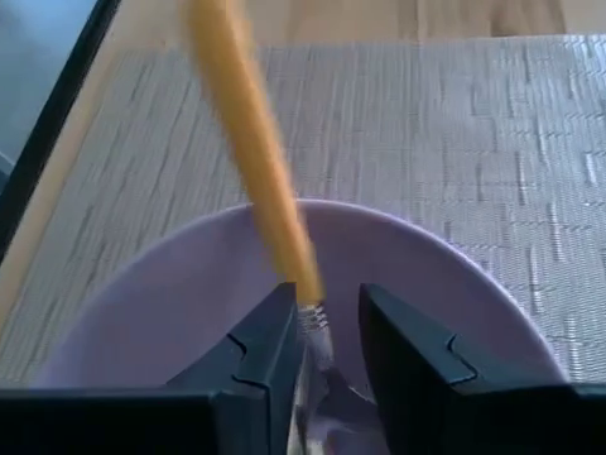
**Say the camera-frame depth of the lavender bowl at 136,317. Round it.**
13cm

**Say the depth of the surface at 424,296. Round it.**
13cm

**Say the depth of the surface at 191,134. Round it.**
26cm

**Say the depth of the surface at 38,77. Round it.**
30cm

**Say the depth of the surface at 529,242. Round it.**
20cm

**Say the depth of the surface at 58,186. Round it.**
25cm

